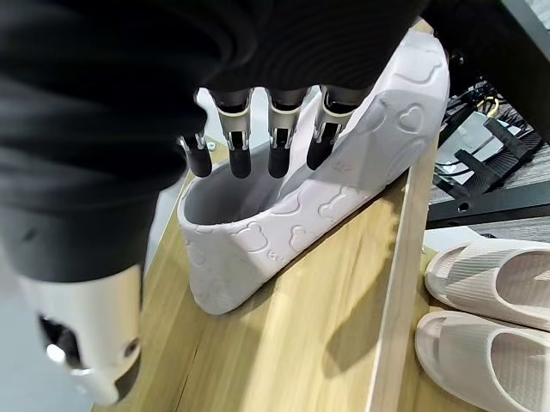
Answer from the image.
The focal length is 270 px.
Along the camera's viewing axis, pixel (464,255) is 12 inches out.
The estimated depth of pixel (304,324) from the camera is 5 inches.
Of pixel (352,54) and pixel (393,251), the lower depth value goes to pixel (352,54).
